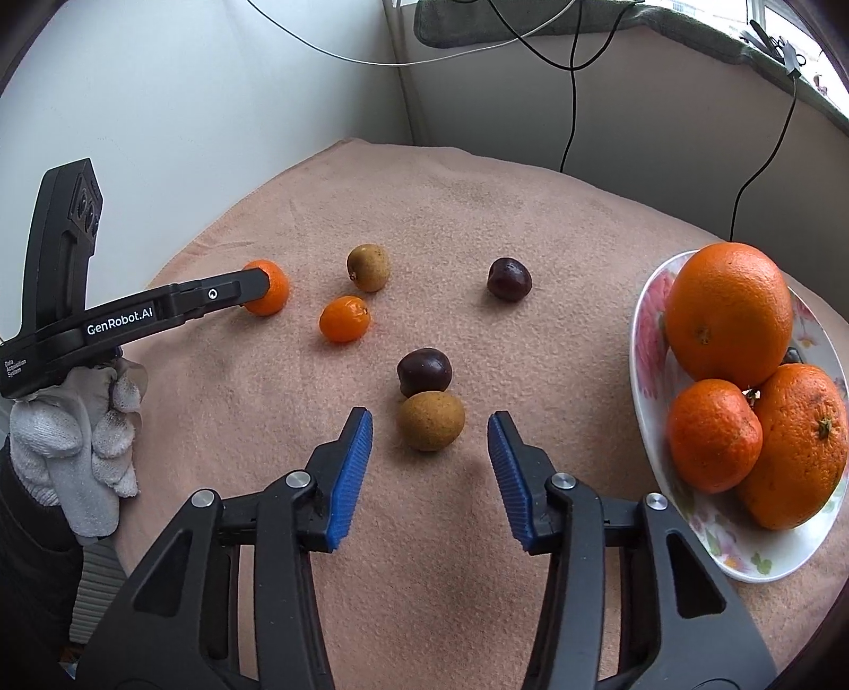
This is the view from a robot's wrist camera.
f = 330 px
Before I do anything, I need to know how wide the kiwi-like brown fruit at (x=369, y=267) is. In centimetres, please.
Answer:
About 2.5 centimetres
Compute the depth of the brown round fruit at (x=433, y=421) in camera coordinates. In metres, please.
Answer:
About 0.121 metres
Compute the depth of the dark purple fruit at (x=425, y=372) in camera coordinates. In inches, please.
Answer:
About 5.5 inches
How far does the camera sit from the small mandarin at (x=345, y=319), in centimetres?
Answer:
About 16.9 centimetres
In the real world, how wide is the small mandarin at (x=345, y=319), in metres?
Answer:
About 0.030 metres
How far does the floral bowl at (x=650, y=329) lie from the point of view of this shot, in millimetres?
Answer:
About 121 millimetres
